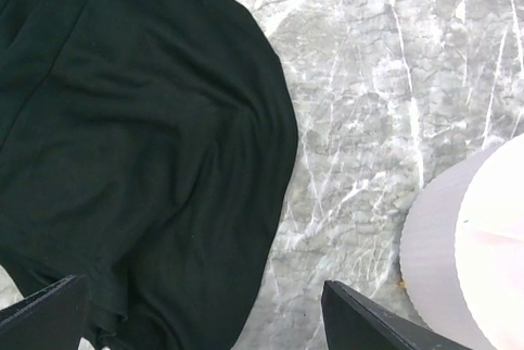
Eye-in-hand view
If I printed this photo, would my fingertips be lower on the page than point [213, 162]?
Yes.
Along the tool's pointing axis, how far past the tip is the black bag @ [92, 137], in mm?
Around 148 mm.
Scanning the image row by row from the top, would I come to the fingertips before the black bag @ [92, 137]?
No.
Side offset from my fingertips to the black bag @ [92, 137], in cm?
8.2 cm left.
